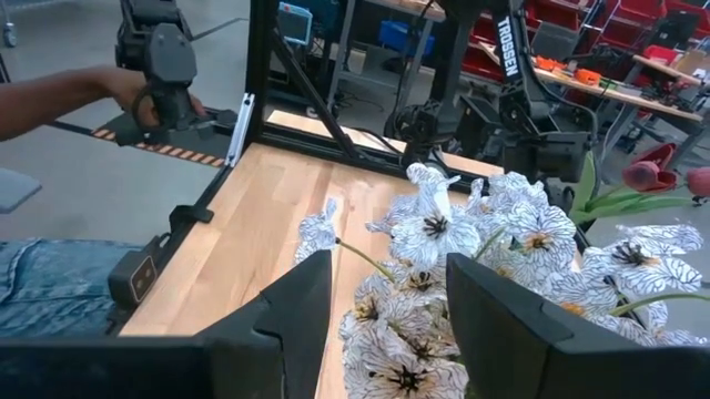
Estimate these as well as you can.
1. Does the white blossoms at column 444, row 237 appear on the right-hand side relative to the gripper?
Yes
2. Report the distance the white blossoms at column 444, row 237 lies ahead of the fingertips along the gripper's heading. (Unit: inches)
1.3
